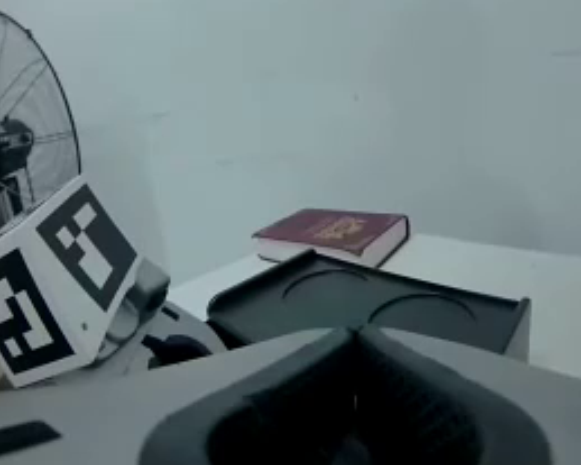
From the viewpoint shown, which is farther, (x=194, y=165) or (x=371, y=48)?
(x=194, y=165)

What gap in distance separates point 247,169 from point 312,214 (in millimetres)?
330

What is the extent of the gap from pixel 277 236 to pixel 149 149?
681 mm

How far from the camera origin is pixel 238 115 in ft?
3.015

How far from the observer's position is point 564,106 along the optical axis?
590 millimetres

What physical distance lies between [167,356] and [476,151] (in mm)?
756

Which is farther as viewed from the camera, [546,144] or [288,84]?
[288,84]

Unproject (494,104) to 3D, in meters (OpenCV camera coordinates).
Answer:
(0.473, -0.283, 0.654)

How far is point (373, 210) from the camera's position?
2.848 feet

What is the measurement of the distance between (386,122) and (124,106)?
0.878 metres

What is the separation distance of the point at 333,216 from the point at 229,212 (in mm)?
450

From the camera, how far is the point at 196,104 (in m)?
0.960

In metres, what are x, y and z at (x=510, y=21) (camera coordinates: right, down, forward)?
(0.497, -0.466, 0.566)

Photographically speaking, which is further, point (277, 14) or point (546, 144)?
point (277, 14)

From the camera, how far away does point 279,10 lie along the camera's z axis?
2.511 feet

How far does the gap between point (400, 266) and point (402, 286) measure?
23.4 centimetres

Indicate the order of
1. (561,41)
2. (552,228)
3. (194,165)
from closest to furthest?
(561,41) < (552,228) < (194,165)

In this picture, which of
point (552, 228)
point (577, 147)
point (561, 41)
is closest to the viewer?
point (561, 41)

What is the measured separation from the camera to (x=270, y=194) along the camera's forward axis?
0.968 m

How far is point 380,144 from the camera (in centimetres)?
79.8

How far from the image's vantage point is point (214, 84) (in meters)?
0.914

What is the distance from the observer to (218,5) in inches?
32.43

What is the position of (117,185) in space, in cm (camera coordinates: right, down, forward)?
(-63.1, -14.9, 119.8)
